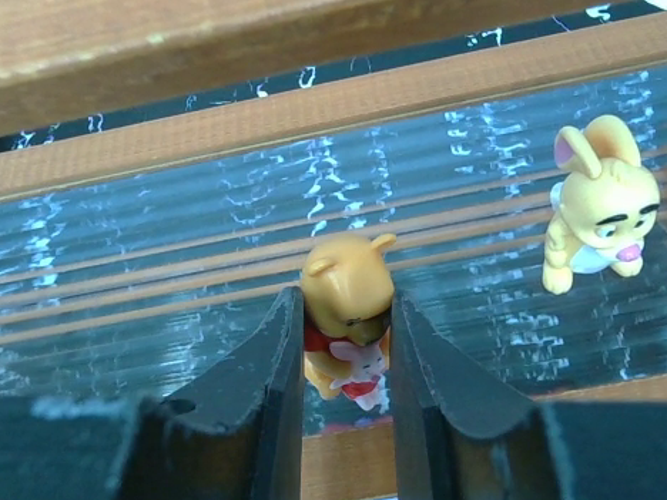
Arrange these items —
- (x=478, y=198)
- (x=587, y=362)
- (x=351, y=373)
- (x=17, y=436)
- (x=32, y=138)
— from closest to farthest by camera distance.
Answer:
(x=17, y=436)
(x=351, y=373)
(x=587, y=362)
(x=478, y=198)
(x=32, y=138)

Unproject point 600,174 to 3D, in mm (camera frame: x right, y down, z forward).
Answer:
(67, -19, 135)

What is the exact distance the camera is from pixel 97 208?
0.400 m

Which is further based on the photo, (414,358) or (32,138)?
(32,138)

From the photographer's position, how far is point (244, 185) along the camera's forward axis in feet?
1.263

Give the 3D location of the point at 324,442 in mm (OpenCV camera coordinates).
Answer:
(-3, 56, 164)

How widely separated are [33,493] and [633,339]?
32.7cm

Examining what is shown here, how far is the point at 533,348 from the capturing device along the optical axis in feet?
1.015

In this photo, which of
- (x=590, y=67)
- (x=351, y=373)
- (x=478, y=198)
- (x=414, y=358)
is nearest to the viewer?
(x=414, y=358)

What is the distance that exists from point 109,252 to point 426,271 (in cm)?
21.4

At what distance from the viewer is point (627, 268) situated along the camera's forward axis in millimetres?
160

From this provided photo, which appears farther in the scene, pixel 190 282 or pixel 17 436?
pixel 190 282

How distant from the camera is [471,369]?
0.300ft

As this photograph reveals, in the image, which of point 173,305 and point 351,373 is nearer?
point 351,373

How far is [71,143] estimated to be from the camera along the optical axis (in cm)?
22.4

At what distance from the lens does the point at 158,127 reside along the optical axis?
0.222 metres

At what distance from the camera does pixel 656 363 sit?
0.966ft

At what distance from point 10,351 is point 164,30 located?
38.4 centimetres

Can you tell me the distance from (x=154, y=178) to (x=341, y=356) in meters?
0.296

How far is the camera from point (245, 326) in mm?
347

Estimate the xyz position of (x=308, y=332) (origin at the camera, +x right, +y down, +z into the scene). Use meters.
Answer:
(-0.005, 0.017, 0.113)

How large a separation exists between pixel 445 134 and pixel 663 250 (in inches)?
5.95

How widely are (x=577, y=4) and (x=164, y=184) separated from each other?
0.376m
